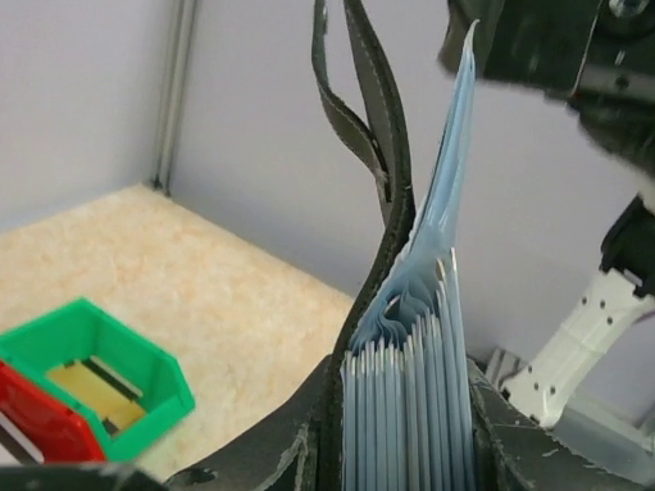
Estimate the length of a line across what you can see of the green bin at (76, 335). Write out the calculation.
True span ≈ 18.5 cm
Edges: (40, 317), (166, 430)
Span in the image = sqrt((166 - 40)^2 + (430 - 317)^2) = 169 px
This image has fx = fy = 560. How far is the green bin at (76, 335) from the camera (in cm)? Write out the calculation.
Depth = focal length * true span / span in the image = 560 * 18.5 / 169 = 61.3 cm
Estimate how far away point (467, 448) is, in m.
0.095
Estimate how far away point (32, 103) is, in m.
0.755
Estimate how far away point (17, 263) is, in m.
0.759
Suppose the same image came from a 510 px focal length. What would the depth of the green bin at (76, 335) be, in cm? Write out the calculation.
Depth = focal length * true span / span in the image = 510 * 18.5 / 169 = 55.8 cm
